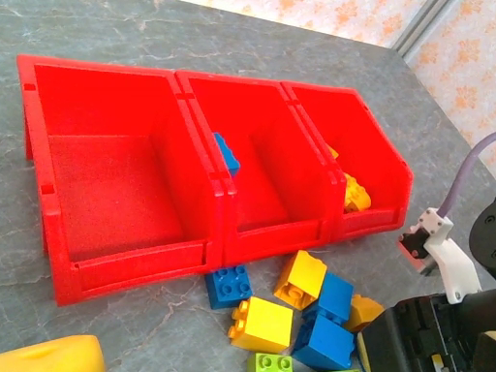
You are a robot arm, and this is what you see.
Q: Judging by the image, how wide do you think the blue brick at (229, 286) is? Answer in a sentence.
A: The width across the blue brick at (229, 286) works out to 1.4 inches.
Q: What distance is the studs-up green brick at (269, 371) from the camera at? Answer in a sentence.
A: From the lens, the studs-up green brick at (269, 371) is about 11.5 inches away.
